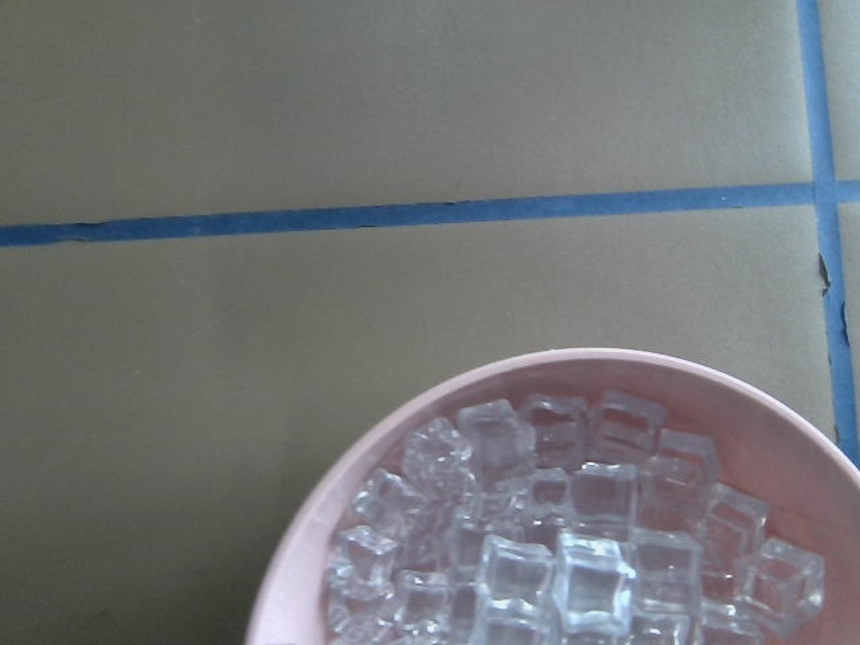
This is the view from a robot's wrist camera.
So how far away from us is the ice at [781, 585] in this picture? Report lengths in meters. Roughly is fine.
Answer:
0.21 m
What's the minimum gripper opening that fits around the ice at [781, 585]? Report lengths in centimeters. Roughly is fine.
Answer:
3 cm
